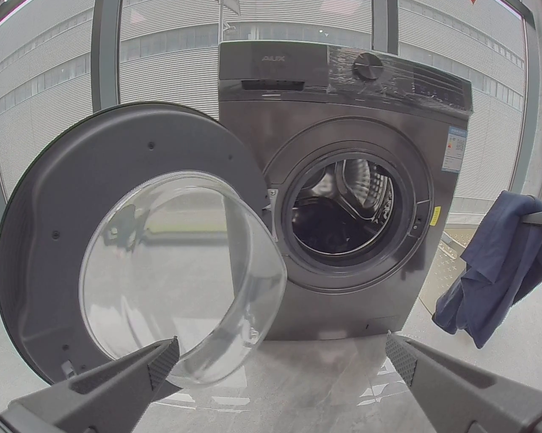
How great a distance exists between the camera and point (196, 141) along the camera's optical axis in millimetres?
262

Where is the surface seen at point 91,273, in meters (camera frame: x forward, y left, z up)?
(0.177, 0.178, -0.053)

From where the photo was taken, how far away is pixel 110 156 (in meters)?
0.18

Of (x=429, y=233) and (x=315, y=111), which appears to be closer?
(x=315, y=111)

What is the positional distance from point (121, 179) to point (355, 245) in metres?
0.61

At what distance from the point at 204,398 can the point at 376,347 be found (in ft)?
1.90

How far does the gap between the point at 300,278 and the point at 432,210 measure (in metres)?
0.39

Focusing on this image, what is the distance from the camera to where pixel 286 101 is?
40.2 cm

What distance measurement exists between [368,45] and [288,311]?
4.206 ft

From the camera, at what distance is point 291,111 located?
41.0cm

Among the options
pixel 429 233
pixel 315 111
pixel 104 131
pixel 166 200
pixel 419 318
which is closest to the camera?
pixel 104 131

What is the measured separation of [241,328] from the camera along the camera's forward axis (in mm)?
350

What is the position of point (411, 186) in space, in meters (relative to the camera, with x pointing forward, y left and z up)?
(0.472, -0.338, 0.077)

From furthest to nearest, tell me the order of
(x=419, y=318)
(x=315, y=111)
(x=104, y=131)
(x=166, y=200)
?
(x=419, y=318) → (x=315, y=111) → (x=166, y=200) → (x=104, y=131)

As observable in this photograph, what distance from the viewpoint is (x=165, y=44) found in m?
0.94

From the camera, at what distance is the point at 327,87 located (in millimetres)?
384

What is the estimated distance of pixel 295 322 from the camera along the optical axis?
630mm

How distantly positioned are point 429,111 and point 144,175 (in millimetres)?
544

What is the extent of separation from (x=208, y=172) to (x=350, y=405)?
678 mm

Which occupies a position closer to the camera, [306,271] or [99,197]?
[99,197]

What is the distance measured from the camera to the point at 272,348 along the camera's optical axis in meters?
0.66

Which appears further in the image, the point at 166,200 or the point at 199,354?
the point at 199,354

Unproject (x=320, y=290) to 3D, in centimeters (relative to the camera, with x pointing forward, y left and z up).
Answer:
(58.1, -13.8, -20.6)
